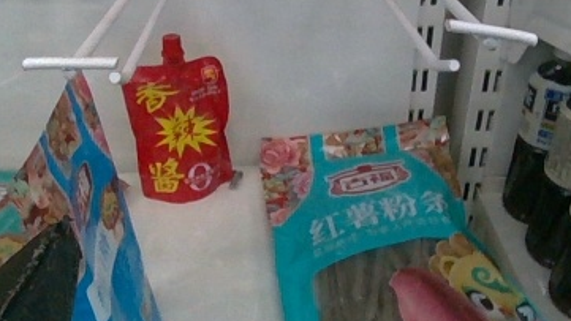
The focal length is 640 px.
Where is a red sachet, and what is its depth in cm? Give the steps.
Location: (177, 139)
Edge pixels: (131, 127), (227, 109)
Size in the image = √((227 − 131)² + (127 − 109)²) = 98 px
Physical size ≈ 9.3 cm
Distance from the camera = focal length × physical size / size in the image = 640 × 9.3 / 98 = 60.7 cm
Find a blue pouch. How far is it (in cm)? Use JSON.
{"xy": [108, 264], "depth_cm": 40.8}
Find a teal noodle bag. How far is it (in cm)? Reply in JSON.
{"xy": [423, 298], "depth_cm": 46.3}
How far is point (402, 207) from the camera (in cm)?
55.4
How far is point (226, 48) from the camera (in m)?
0.628
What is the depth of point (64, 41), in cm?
61.0
